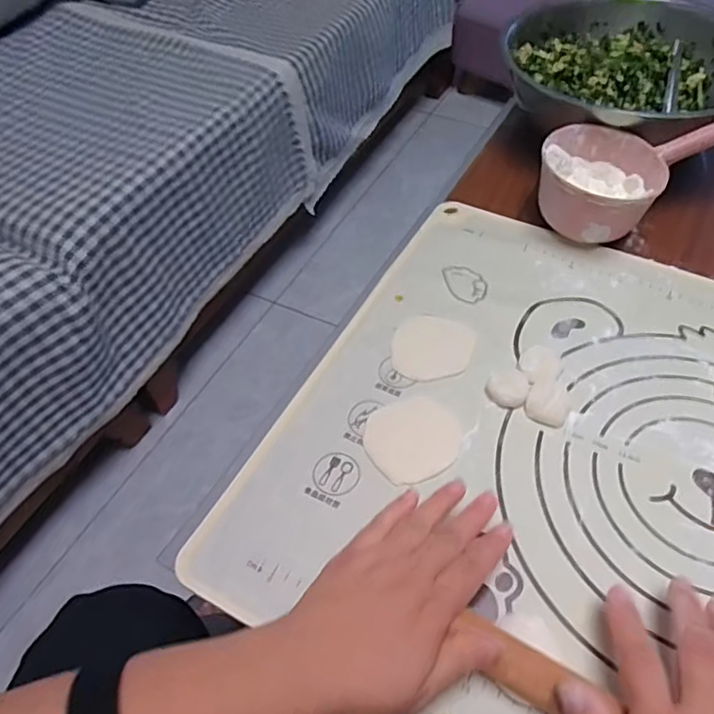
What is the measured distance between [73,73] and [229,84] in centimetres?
26.9

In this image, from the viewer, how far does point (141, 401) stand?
1.043m

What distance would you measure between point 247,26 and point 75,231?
0.600 metres

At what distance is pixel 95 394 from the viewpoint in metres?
0.864

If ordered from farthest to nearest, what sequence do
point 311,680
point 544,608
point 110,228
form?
point 110,228
point 544,608
point 311,680

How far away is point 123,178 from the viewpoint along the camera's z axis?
32.76 inches

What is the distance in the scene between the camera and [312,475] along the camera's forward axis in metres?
0.446

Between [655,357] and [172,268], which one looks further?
[172,268]

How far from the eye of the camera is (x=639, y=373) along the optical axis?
0.480m

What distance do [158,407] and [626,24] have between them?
951 millimetres

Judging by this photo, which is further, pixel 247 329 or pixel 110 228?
pixel 247 329

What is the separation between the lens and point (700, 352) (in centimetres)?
48.7

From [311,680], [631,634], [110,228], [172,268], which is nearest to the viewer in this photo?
[311,680]

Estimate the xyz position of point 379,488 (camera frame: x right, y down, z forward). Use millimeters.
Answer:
(18, 97, 435)

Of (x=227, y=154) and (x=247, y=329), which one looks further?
(x=247, y=329)

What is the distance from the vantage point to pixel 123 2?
119.2 cm

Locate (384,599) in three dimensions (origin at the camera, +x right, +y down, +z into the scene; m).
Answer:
(0.016, 0.133, 0.326)

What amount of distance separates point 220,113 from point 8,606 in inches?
31.39

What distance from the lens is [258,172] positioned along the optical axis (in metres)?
1.029

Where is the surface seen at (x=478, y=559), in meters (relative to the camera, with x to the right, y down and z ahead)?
(0.075, 0.124, 0.358)

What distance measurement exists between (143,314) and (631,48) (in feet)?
2.501

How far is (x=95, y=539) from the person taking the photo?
0.967 meters

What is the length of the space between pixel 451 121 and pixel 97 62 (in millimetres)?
968
